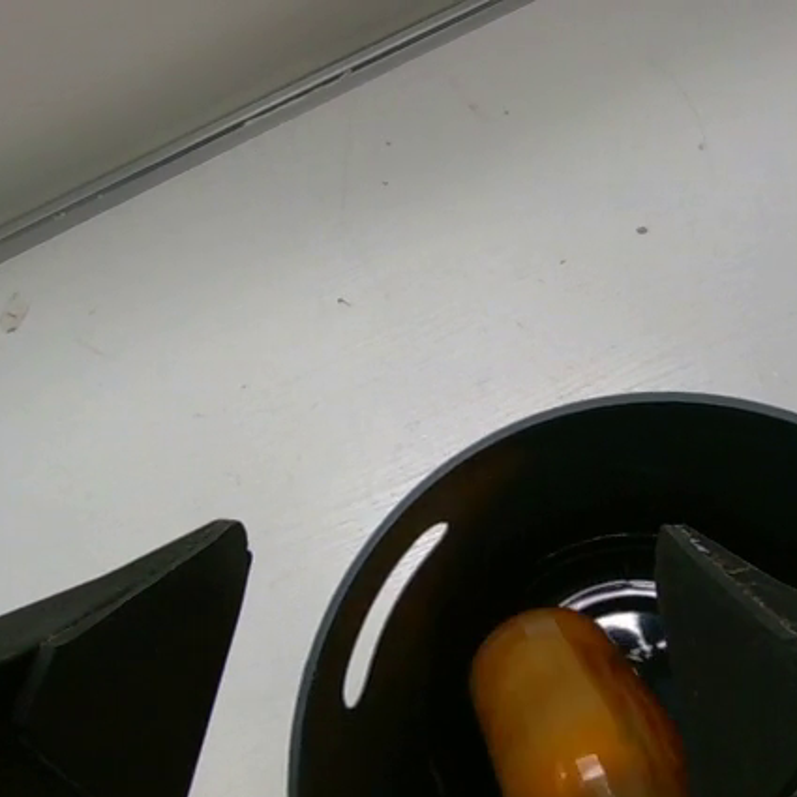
1. gripper to the orange bottle: go left or go right?
A: left B: right
B: right
2. what depth is the orange bottle at
A: 0.236 m B: 0.100 m C: 0.153 m D: 0.364 m
A: 0.236 m
